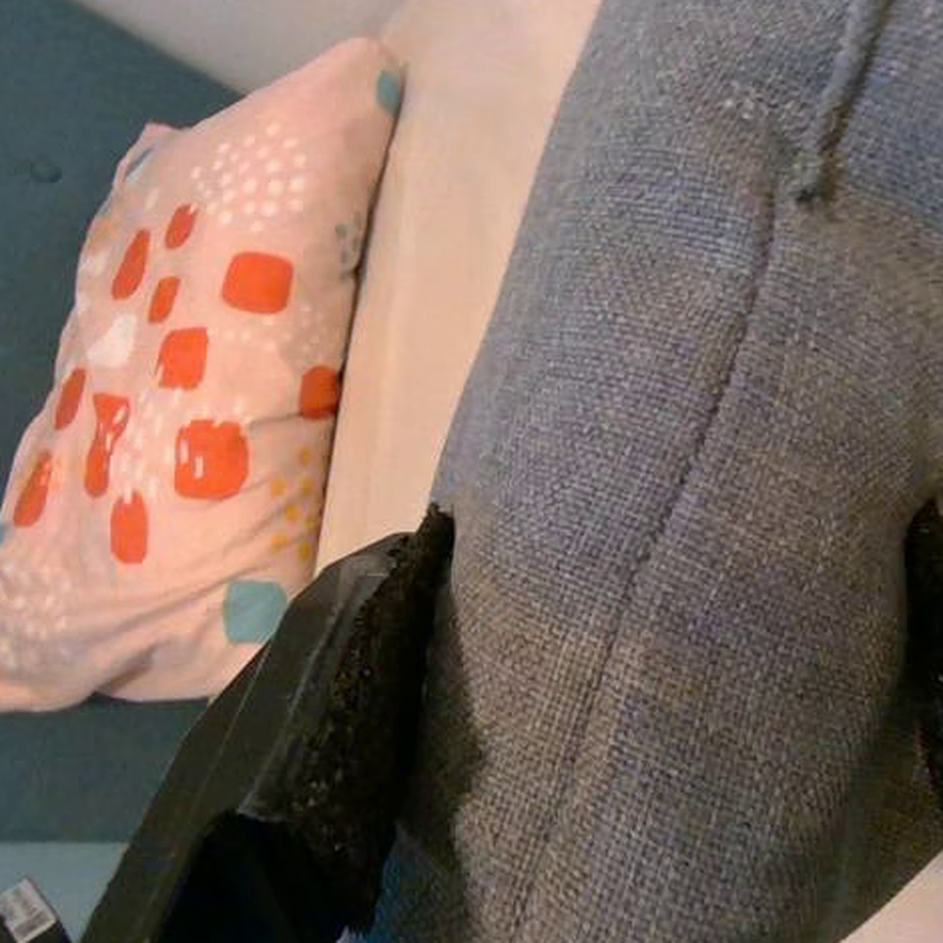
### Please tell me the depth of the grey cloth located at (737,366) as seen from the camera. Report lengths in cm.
8.0 cm

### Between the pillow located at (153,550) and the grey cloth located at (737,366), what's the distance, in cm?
68.2 cm

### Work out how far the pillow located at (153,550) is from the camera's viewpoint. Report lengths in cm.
65.2 cm

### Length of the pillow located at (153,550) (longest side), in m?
0.566 m

